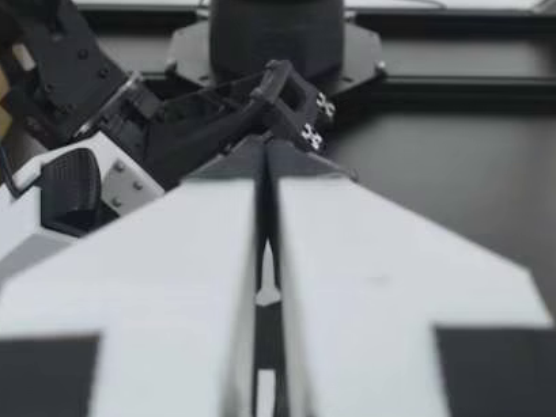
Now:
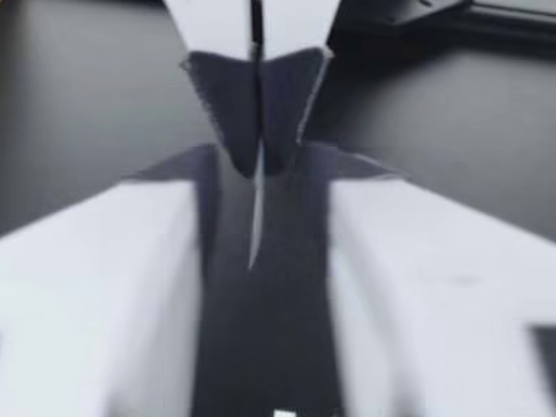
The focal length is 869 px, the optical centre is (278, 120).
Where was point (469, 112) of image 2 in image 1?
[394, 157]
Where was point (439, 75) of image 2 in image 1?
[368, 134]
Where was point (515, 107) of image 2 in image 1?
[430, 150]
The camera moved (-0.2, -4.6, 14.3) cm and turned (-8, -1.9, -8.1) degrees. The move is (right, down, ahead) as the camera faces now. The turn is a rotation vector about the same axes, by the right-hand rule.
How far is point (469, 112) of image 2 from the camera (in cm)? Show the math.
Match in image 1: (394, 157)
Lens distortion: small
With the camera's turn undone = (394, 157) rotated by (8, 1.9, 8.1) degrees = (426, 54)
Shift in y = 54 − 112 = -58 px
Pixels from centre = 54 − 120 = -66 px
Depth = (focal length × move down − pixels from centre × move ahead) / shift = (869 × (-4.6) − (-66) × 14.3) / (-58) = (-3997.4 − (-943.8)) / (-58) = -3053.6 / (-58) = 52.6 cm
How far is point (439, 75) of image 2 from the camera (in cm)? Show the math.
Match in image 1: (368, 134)
Lens distortion: small
With the camera's turn undone = (368, 134) rotated by (8, 1.9, 8.1) degrees = (404, 27)
Shift in y = 27 − 75 = -48 px
Pixels from centre = 27 − 120 = -93 px
Depth = (focal length × move down − pixels from centre × move ahead) / shift = (869 × (-4.6) − (-93) × 14.3) / (-48) = (-3997.4 − (-1329.9)) / (-48) = -2667.5 / (-48) = 55.6 cm
